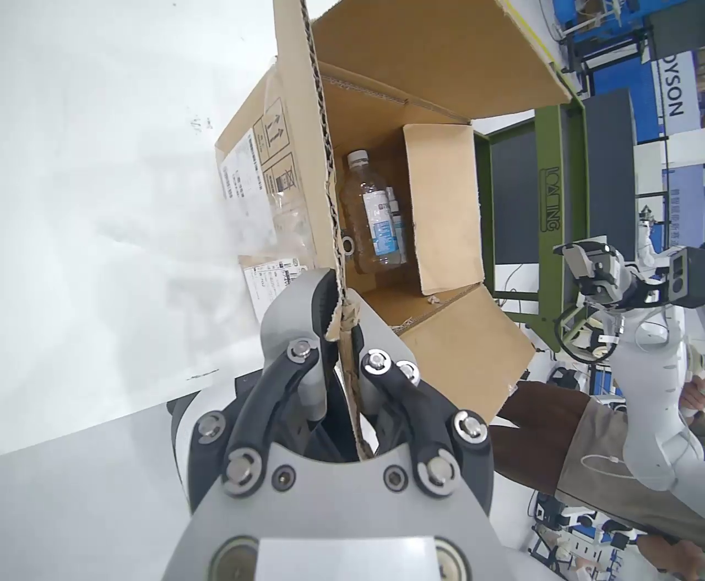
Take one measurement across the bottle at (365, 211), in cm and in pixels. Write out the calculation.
Real span ≈ 6.3 cm
Edges: (345, 216), (389, 206)
Span in the image = √((389 − 345)² + (216 − 206)²) = 45 px
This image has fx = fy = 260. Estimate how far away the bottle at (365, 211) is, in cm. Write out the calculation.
Distance = focal length × real span / span in the image = 260 × 6.3 / 45 = 36.4 cm
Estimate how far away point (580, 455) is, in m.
0.75
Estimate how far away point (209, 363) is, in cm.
32.3
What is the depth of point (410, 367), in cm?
8.8
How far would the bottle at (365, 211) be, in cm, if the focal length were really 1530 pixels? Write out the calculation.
Distance = focal length × real span / span in the image = 1530 × 6.3 / 45 = 214.2 cm
